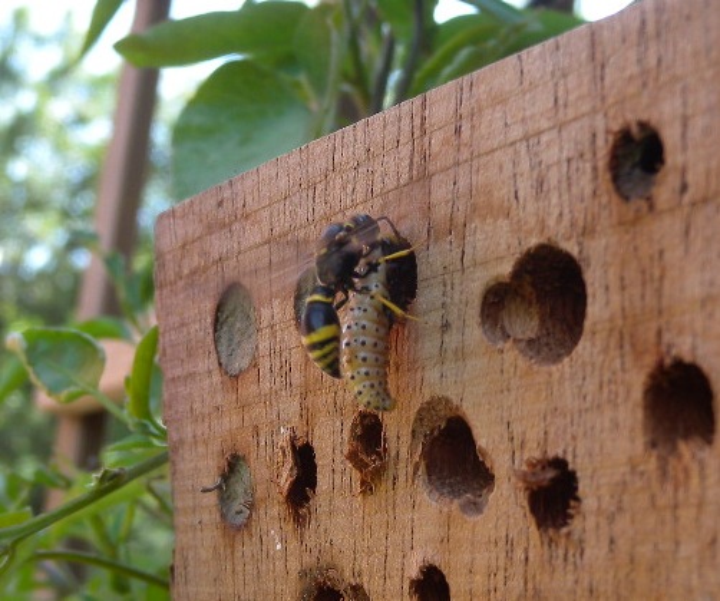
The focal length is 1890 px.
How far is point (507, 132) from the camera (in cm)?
15.8
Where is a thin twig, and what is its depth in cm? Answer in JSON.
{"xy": [383, 72], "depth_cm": 22.6}
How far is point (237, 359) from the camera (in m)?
0.189
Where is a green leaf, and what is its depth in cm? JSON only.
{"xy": [235, 126], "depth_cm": 22.0}
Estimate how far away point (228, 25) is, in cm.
21.3
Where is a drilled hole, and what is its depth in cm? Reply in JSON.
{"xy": [538, 306], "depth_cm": 15.9}
